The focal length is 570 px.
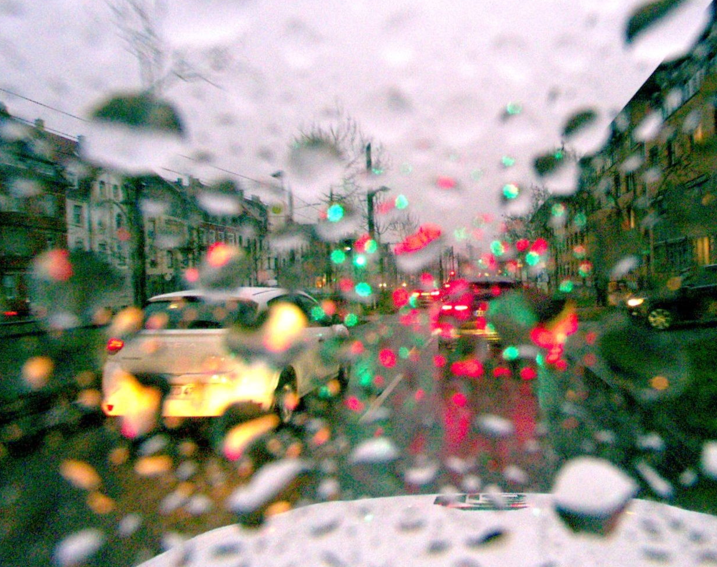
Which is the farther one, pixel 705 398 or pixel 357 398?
pixel 357 398

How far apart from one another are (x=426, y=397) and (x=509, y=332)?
1.77 meters

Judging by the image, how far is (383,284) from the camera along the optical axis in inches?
1345

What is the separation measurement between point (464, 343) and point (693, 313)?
6873 millimetres

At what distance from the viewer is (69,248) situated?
58316mm

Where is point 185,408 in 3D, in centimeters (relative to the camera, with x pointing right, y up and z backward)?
(-141, -106, -528)

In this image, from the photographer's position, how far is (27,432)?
5.46m

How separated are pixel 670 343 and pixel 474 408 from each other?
14.7 ft

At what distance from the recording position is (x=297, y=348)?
252 inches

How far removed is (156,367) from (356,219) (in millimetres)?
29492

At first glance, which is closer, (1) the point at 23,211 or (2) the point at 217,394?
(2) the point at 217,394

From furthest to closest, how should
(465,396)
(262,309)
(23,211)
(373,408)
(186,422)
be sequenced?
(23,211) → (465,396) → (373,408) → (262,309) → (186,422)

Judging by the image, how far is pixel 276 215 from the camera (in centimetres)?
1703

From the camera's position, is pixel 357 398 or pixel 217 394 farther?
pixel 357 398

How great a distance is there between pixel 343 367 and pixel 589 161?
13.8 meters

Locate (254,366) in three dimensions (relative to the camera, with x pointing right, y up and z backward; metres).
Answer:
(-0.88, -0.73, -5.42)

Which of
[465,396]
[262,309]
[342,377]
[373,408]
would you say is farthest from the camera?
[465,396]

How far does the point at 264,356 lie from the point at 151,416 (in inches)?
40.6

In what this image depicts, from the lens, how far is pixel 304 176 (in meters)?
23.8

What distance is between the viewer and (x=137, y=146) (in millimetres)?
10784

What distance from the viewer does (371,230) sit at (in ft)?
112

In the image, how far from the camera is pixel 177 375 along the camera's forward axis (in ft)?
17.6

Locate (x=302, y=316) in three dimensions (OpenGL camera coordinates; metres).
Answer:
(-0.56, -0.37, -6.69)
